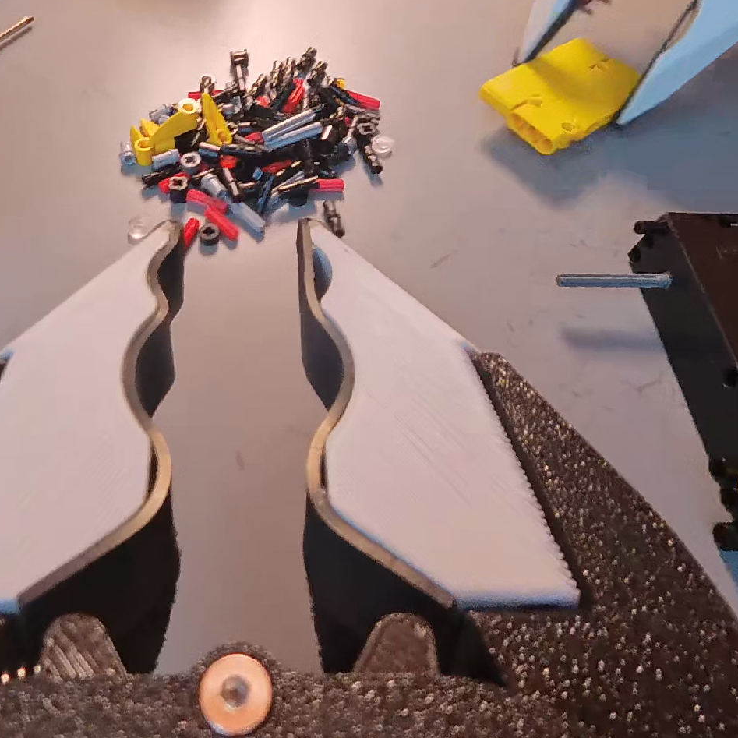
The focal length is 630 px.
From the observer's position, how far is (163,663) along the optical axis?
159mm

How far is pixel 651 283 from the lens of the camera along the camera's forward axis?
22.7 centimetres

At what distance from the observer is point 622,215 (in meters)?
0.26

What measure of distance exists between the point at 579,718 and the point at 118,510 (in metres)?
0.05

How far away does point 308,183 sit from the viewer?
23.0 cm

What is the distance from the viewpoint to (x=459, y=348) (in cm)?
10.2

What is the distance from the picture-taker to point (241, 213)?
22.4 cm

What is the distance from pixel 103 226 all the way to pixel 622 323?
188mm

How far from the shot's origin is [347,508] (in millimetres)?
75

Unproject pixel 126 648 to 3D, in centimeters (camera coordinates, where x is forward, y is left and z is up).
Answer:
(15.8, 6.2, -6.9)

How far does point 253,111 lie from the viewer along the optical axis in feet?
0.78

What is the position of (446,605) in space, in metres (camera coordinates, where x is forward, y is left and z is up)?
(0.069, -0.007, -0.023)

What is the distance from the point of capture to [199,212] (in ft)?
0.74

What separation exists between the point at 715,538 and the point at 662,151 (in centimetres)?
16.3

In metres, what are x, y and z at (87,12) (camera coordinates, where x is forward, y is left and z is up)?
(0.268, 0.136, 0.173)
